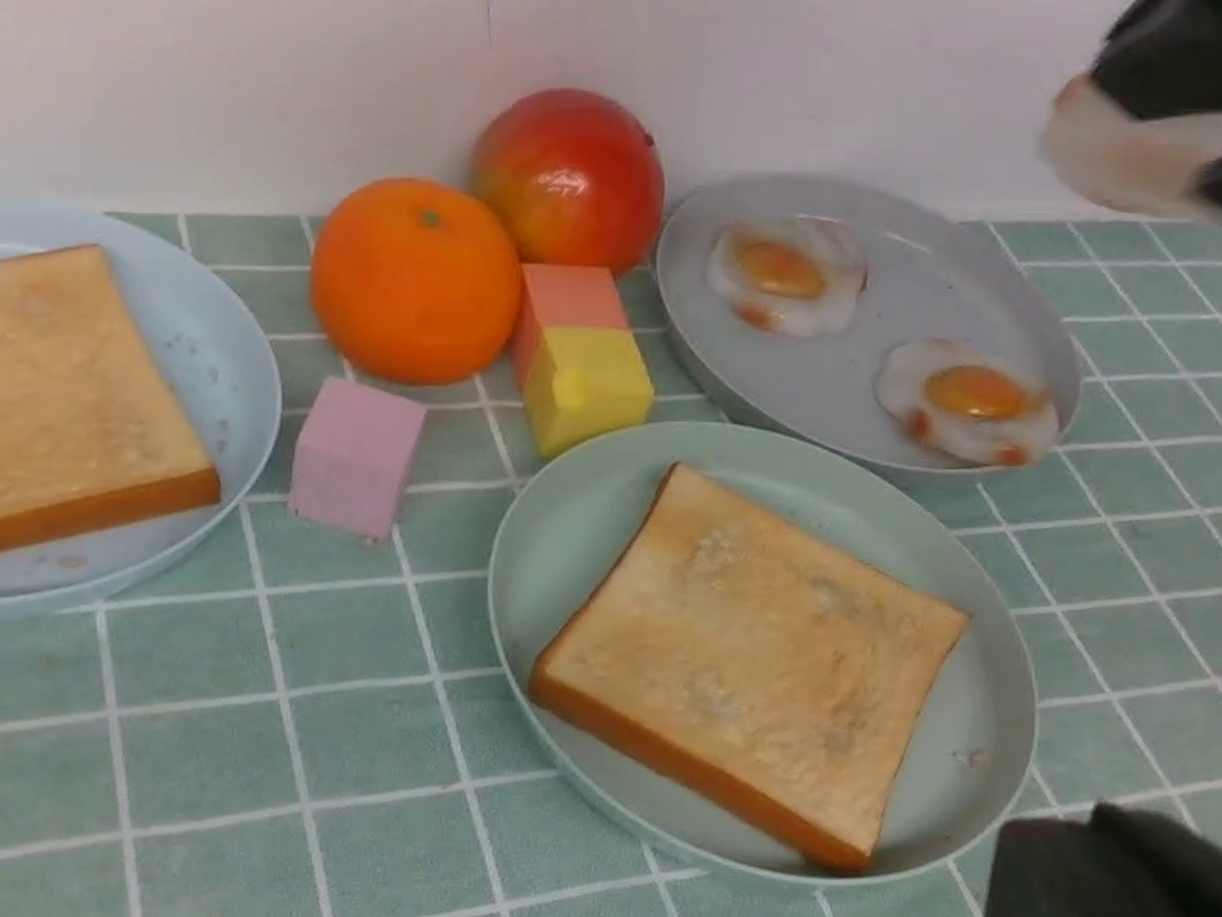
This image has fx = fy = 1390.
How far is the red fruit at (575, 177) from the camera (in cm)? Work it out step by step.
Real span ≈ 7.6 cm
Opposite edges: (469, 166), (664, 187)
Span in the image = √((664 − 469)² + (187 − 166)²) = 196 px
Depth = focal length × real span / span in the image = 1390 × 7.6 / 196 = 53.9 cm
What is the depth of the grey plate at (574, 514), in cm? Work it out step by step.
Real span ≈ 18.8 cm
Opposite edges: (504, 518), (1016, 794)
Span in the image = √((1016 − 504)² + (794 − 518)²) = 582 px
Depth = focal length × real span / span in the image = 1390 × 18.8 / 582 = 44.9 cm
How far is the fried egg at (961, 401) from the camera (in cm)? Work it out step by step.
Real span ≈ 7.4 cm
Opposite edges: (883, 371), (1057, 439)
Span in the image = √((1057 − 883)² + (439 − 371)²) = 187 px
Depth = focal length × real span / span in the image = 1390 × 7.4 / 187 = 55.0 cm
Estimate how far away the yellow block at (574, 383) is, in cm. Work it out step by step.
Real span ≈ 4.5 cm
Opposite edges: (525, 400), (642, 361)
Span in the image = √((642 − 525)² + (400 − 361)²) = 123 px
Depth = focal length × real span / span in the image = 1390 × 4.5 / 123 = 50.9 cm
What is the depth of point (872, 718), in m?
0.430
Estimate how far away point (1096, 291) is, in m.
0.692
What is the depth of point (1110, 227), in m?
0.741
